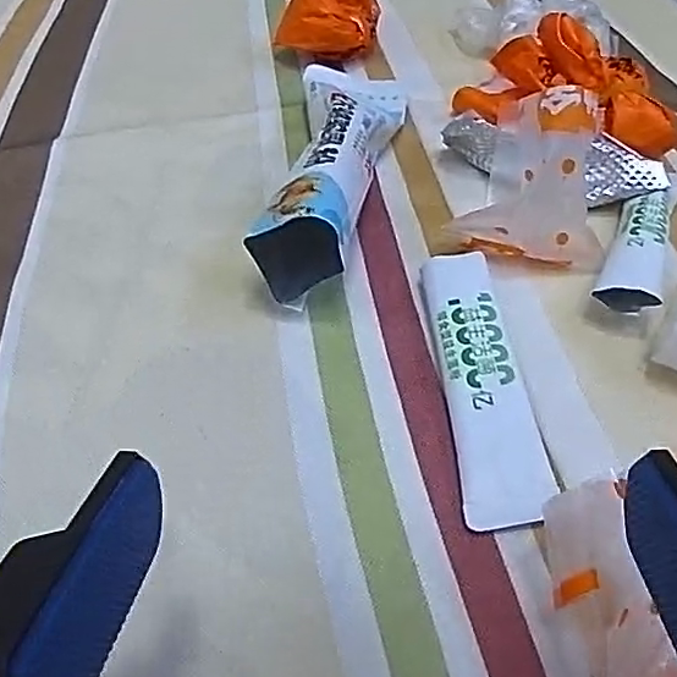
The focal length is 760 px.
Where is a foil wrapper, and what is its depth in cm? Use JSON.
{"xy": [621, 174], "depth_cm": 25.6}
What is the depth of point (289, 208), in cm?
20.1
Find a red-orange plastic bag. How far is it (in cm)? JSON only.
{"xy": [329, 20], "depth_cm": 32.3}
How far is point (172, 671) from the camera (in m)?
0.14
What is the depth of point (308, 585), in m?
0.16
